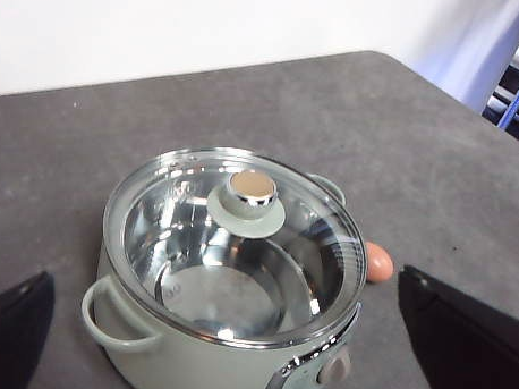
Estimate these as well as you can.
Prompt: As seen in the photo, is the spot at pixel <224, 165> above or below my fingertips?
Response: above

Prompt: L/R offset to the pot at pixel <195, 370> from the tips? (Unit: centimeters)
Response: 2.4 centimeters left

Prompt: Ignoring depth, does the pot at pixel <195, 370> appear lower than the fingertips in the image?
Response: yes

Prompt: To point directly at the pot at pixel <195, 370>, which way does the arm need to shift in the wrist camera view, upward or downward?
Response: down

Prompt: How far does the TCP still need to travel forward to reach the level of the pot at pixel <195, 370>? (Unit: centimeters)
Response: 20.5 centimeters

